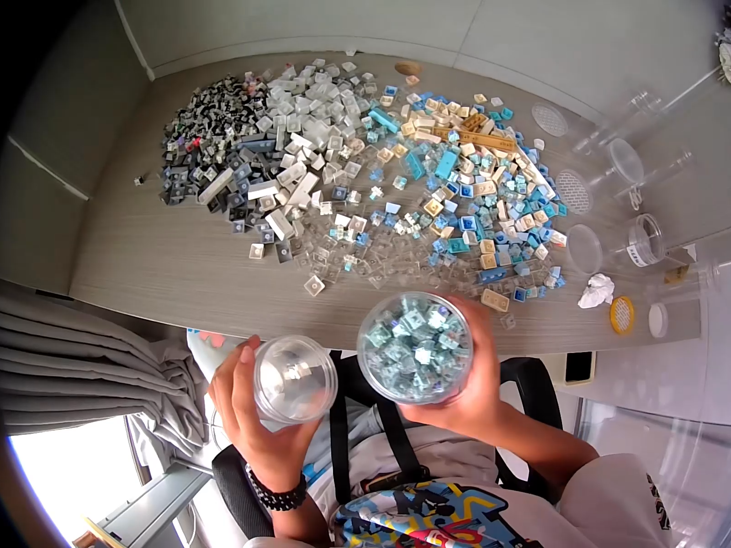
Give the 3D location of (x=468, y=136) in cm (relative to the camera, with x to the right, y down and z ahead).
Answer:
(13.7, -19.4, 34.0)

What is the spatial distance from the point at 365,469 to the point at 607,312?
0.465 meters

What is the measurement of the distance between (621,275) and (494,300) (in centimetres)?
30.1

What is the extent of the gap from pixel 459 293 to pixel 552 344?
0.171 metres

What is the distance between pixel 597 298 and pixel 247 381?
1.498 ft

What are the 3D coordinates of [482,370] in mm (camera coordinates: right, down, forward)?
(93, 79, 204)

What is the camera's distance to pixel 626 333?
321 mm

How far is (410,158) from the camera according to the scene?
0.352 meters

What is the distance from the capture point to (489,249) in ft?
1.062

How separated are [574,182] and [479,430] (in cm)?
43.1

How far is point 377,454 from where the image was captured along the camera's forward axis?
0.372 metres

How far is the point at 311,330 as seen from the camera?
308mm

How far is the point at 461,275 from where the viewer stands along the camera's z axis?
0.327 m

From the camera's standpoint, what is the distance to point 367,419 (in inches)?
17.14

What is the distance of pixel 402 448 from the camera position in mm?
367

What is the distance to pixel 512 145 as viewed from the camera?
0.324m

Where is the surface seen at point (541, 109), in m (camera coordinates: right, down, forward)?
(0.326, -0.330, 0.400)

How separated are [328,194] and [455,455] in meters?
0.442
